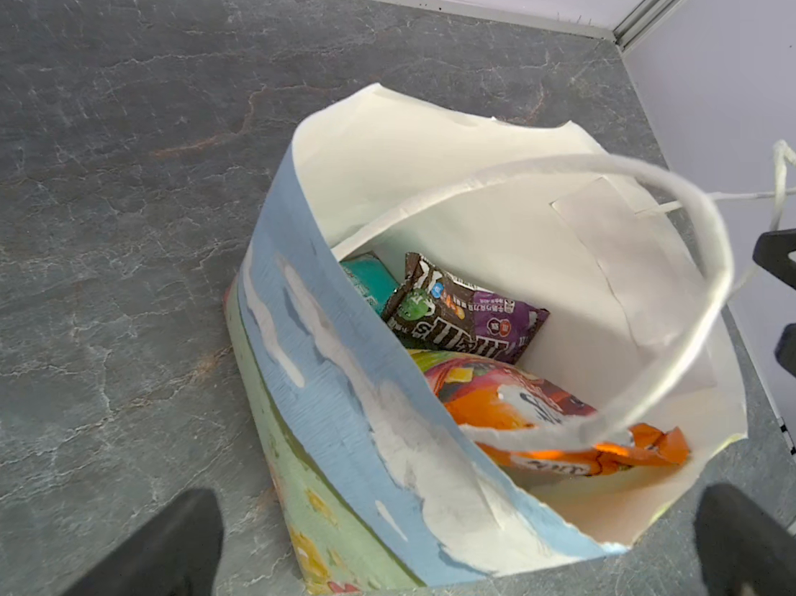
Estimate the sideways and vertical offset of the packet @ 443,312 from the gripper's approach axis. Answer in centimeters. left by 0.2 and down by 8.5
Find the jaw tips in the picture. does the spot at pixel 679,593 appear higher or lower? lower
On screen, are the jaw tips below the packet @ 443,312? yes
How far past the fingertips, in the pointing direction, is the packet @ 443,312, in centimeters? 18.8
